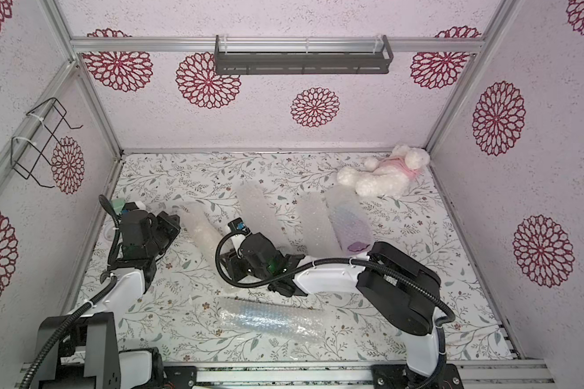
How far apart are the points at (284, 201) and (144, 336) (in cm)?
56.3
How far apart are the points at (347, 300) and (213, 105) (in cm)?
74.5
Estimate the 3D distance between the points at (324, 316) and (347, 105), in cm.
69.1
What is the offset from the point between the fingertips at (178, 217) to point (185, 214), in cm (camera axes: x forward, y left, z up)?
9.4, 0.0, 0.1
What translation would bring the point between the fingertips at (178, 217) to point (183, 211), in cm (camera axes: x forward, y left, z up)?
9.9, 0.9, 0.7
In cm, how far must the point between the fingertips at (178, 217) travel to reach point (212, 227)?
11.6
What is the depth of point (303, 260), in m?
0.68
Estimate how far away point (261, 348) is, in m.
0.81
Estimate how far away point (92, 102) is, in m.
1.07
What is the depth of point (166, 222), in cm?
79.3
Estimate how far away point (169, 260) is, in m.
0.96
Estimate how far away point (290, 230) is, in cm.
102.2
